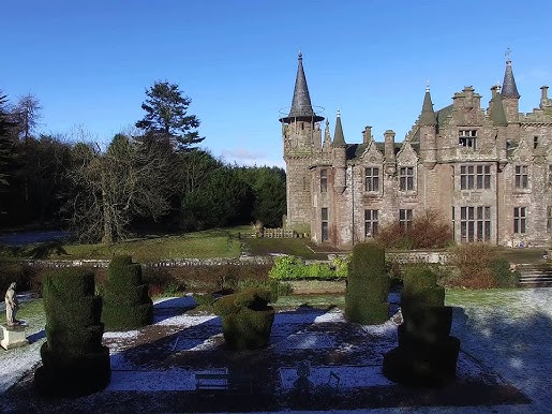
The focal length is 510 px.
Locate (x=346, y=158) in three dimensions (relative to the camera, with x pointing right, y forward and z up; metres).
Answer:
(4.80, 35.36, 3.33)

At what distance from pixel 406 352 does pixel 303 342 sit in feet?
14.1

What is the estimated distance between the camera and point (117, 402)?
1108 centimetres

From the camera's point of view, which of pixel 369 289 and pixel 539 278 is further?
pixel 539 278

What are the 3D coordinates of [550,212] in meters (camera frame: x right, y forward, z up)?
(17.89, 34.82, -0.39)

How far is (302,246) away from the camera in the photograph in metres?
35.5

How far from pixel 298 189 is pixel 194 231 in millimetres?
11565

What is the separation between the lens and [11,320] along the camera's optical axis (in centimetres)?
1553

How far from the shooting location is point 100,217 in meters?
35.2

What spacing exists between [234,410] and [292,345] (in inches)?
193

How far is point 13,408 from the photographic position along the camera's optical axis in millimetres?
10704

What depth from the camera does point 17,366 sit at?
1357cm

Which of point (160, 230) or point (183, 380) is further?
point (160, 230)

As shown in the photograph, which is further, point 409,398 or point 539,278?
point 539,278

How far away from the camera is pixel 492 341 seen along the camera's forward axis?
52.4 ft

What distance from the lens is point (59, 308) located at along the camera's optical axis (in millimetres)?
11443

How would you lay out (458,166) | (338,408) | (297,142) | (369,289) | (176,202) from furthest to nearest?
(176,202) → (297,142) → (458,166) → (369,289) → (338,408)

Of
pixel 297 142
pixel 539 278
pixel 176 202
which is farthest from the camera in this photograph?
pixel 176 202

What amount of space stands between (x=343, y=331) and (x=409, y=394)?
531cm

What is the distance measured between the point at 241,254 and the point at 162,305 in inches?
380

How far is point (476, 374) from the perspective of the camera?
1295cm

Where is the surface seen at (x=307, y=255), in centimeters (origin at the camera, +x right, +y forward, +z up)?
(184, 3078, -292)

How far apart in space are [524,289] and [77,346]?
2032 centimetres
